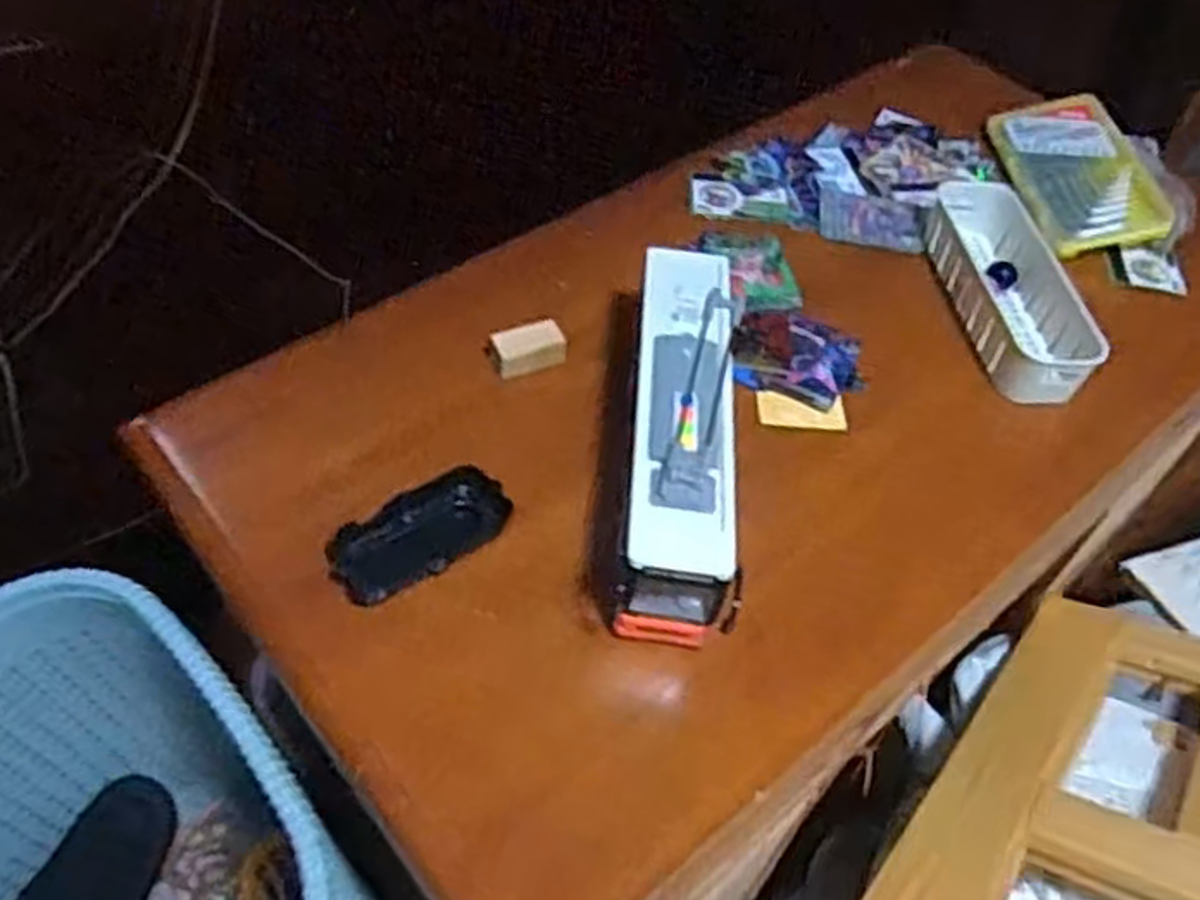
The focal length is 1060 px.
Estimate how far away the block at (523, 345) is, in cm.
76.8
